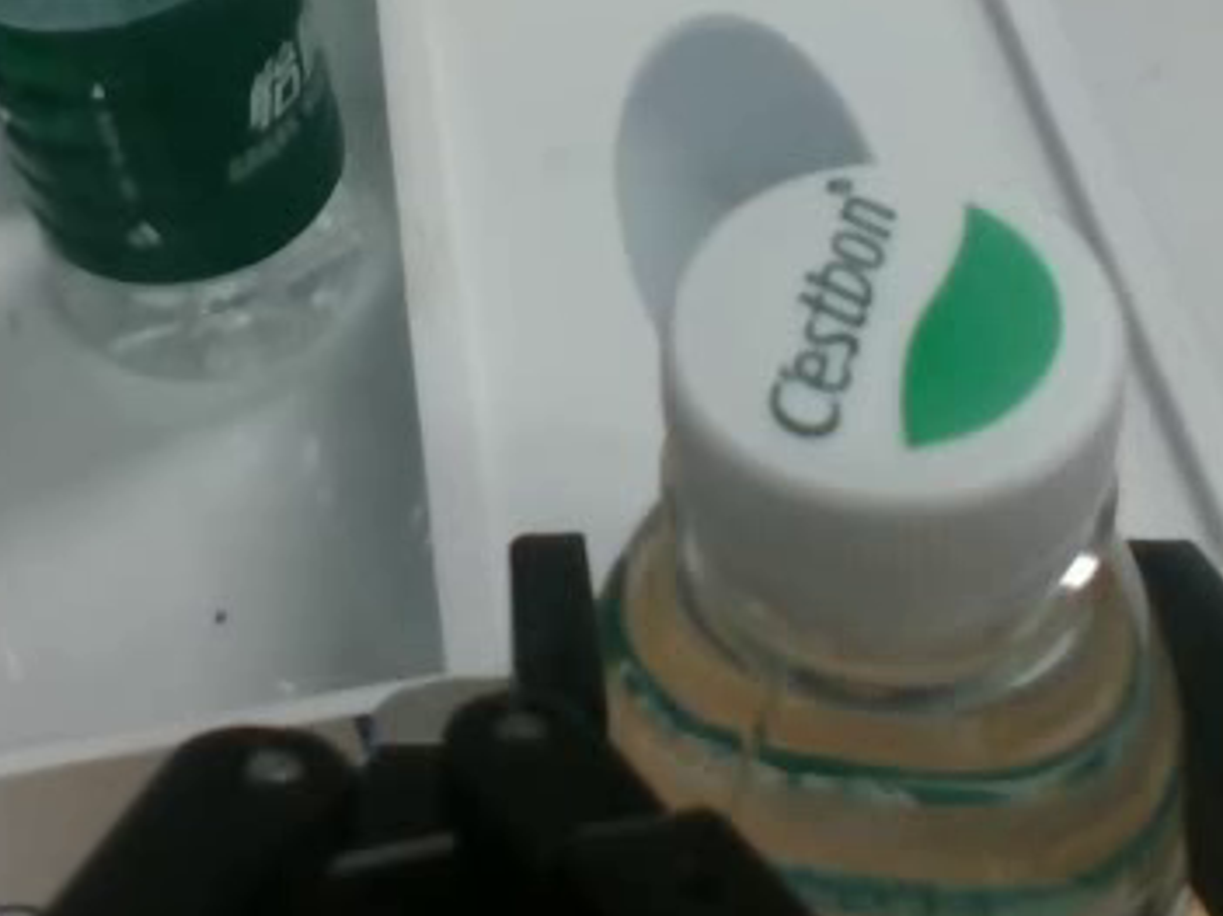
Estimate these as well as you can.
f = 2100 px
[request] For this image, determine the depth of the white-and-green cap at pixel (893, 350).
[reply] 141 millimetres
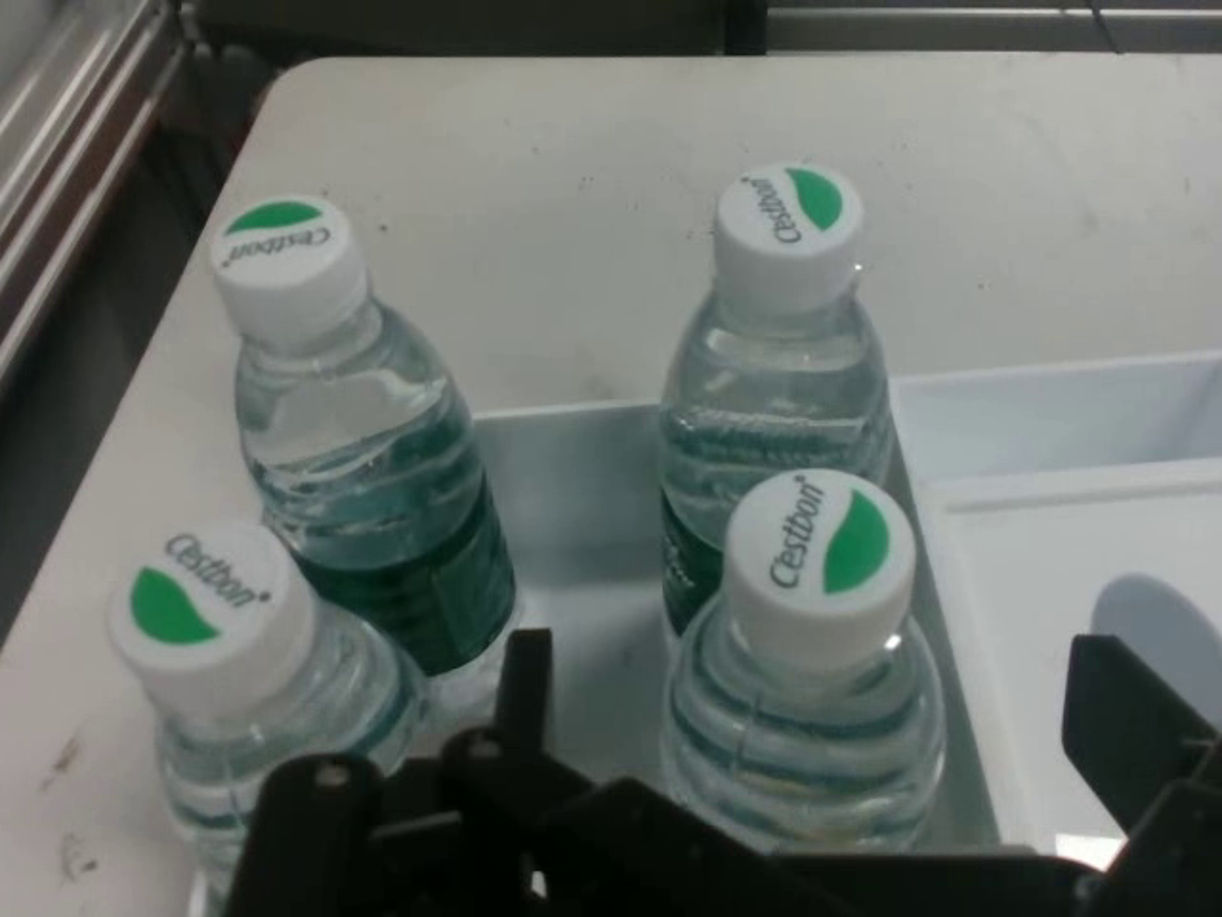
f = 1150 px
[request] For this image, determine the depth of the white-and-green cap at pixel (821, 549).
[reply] 205 millimetres
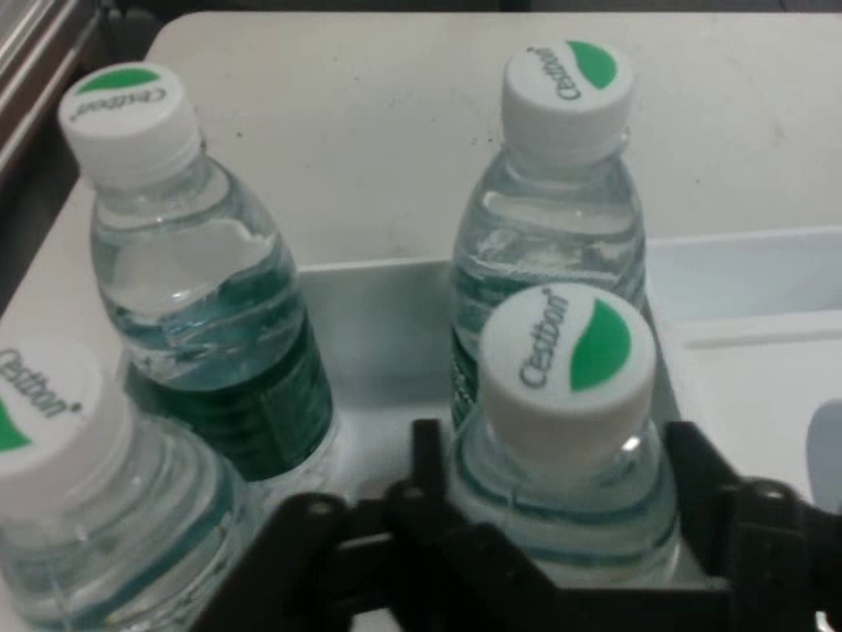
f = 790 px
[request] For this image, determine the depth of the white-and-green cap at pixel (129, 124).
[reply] 195 millimetres
